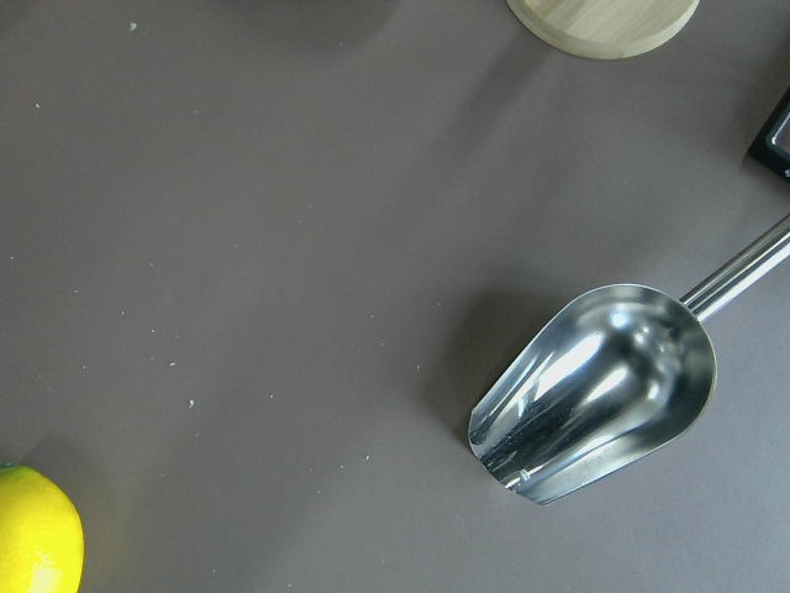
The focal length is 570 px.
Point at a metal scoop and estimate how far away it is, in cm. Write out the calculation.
Location: (615, 377)
Opposite edges: (607, 287), (681, 431)
Apparent size = √((681 − 607)² + (431 − 287)²) = 162 px
True size ≈ 9.2 cm
Distance = focal length × true size ÷ apparent size = 570 × 9.2 ÷ 162 = 32.4 cm
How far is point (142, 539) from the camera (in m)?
0.340
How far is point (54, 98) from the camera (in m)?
0.375
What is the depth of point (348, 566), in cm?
34.2
